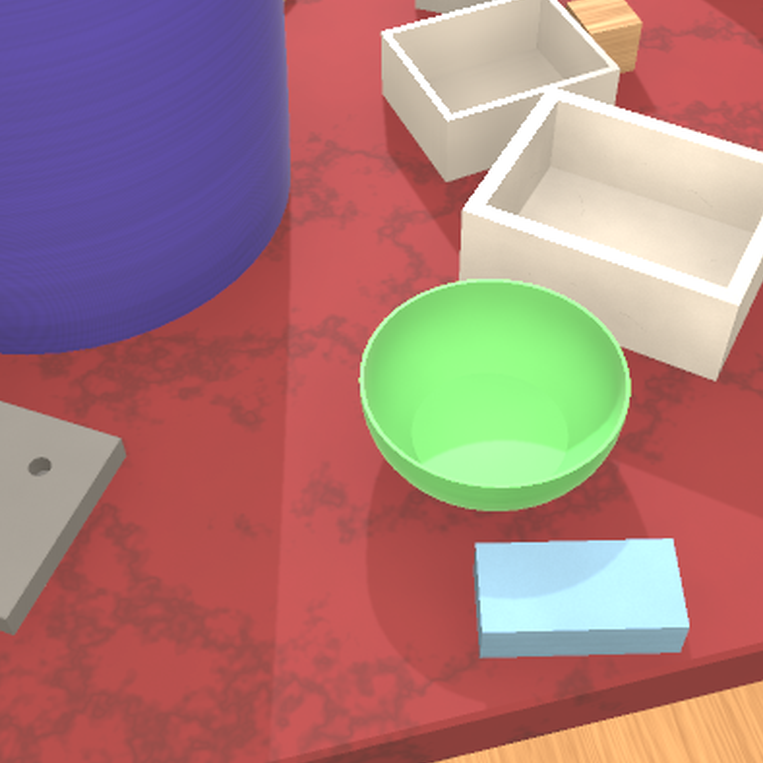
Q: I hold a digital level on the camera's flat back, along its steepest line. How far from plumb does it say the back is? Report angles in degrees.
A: 51 deg
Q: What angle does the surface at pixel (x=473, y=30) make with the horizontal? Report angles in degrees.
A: 90 deg
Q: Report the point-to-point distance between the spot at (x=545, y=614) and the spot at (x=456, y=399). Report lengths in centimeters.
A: 10.3 centimeters
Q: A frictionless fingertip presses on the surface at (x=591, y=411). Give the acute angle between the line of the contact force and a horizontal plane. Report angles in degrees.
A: 42 deg
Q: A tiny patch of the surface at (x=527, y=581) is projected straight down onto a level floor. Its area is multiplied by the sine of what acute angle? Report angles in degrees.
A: 90 deg
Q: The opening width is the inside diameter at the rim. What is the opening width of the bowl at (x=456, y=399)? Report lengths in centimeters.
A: 9.1 centimeters
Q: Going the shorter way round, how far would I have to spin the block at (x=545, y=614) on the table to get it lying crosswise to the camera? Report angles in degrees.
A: 1 deg
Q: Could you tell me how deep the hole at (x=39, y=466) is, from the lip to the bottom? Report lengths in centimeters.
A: 0.8 centimeters
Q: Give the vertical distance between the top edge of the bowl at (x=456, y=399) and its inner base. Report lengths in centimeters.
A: 3.3 centimeters
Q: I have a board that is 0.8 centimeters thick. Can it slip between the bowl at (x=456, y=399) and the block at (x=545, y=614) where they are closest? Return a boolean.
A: true
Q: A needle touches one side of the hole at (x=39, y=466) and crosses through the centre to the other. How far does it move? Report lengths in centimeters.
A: 0.8 centimeters
